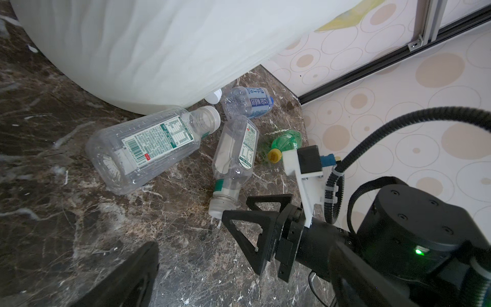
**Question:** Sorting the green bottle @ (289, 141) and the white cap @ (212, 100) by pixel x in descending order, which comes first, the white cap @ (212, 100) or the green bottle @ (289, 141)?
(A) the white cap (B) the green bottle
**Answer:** B

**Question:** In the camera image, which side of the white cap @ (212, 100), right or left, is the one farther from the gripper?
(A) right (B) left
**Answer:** B

